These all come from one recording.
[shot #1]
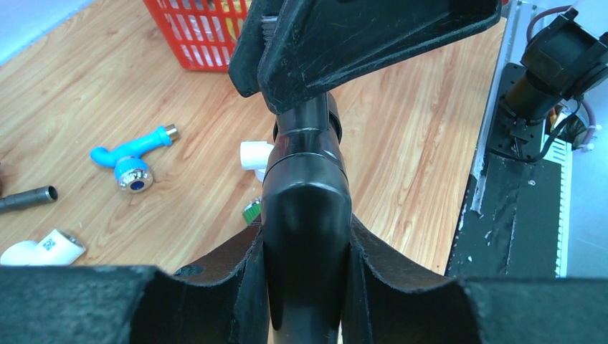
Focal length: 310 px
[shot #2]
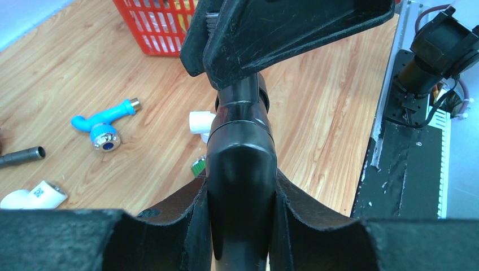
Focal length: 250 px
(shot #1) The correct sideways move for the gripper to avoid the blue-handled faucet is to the right.
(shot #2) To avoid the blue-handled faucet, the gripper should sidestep right.
